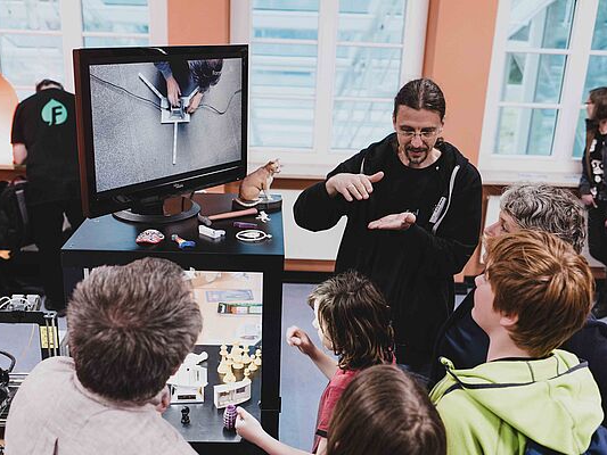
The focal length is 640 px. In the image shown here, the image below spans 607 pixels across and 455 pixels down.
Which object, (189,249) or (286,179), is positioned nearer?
(189,249)

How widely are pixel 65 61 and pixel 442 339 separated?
342 centimetres

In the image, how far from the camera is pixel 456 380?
122cm

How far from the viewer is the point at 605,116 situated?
3965 millimetres

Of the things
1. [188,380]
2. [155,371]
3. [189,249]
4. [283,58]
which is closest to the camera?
[155,371]

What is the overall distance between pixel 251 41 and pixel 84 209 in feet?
8.41

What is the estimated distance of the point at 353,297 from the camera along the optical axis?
176 cm

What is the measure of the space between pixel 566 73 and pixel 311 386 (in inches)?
108

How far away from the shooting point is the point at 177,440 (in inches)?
44.6

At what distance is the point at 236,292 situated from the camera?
226cm

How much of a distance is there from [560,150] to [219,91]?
3.10m

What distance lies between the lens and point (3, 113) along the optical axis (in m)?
3.93

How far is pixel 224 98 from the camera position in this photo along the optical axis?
7.12 ft

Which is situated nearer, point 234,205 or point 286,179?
point 234,205

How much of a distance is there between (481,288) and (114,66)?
117 cm

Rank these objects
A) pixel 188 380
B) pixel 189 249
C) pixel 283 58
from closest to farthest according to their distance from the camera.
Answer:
pixel 189 249 → pixel 188 380 → pixel 283 58

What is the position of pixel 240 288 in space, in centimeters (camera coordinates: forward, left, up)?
(227, 22, -22)

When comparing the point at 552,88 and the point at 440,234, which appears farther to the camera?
the point at 552,88

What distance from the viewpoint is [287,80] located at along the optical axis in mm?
4249

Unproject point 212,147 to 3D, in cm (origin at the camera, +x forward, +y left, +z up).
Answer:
(219, 31, 28)

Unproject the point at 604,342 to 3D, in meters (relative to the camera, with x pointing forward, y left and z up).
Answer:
(1.46, -0.68, -0.26)

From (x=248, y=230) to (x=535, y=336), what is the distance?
105 cm

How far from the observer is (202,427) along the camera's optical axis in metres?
2.05
